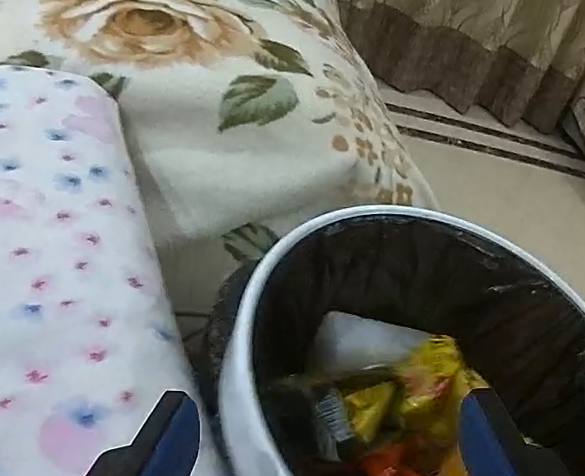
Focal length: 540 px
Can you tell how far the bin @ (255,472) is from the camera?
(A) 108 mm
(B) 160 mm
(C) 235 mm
(B) 160 mm
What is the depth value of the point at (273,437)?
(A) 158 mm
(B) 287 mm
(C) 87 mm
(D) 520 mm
(A) 158 mm
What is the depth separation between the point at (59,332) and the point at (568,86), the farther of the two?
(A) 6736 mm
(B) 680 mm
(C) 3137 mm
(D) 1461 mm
(D) 1461 mm
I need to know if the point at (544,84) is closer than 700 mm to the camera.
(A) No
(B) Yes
(A) No
